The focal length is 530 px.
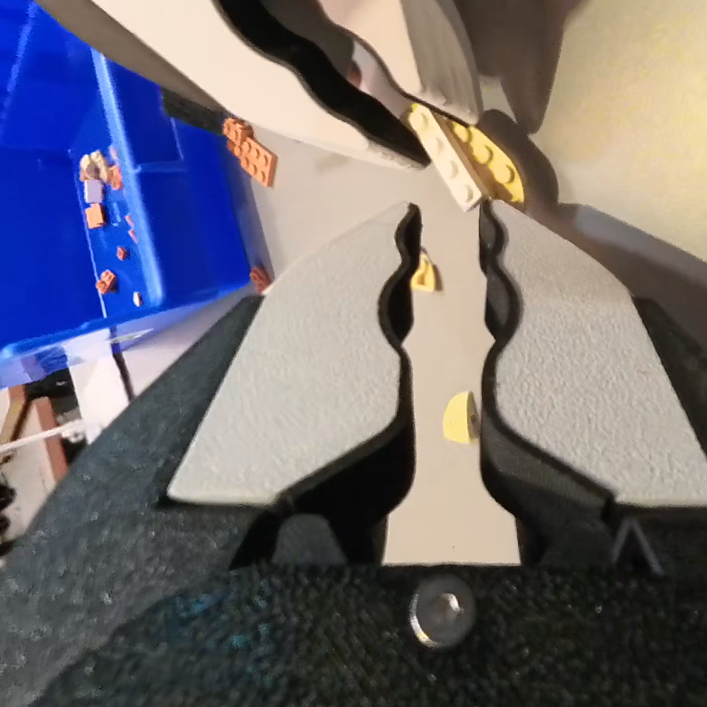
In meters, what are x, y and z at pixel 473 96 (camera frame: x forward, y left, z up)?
(0.120, -0.030, 0.065)

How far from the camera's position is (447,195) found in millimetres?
168

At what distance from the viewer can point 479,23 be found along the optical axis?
13.9cm

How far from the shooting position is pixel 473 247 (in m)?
0.165

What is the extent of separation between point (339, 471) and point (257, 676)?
0.89 inches

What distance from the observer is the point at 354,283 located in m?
0.097

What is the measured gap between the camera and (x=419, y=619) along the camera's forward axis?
0.179 ft

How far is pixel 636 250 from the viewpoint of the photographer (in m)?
0.122

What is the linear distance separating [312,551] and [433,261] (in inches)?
5.23

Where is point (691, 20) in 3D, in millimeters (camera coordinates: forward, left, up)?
(96, -76, 75)

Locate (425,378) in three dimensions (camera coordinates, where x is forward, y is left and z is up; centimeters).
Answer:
(19.9, -2.8, -0.8)

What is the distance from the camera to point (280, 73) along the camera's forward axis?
4.95 inches

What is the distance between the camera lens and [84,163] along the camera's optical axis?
16.77 inches

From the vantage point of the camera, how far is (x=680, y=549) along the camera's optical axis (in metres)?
0.057
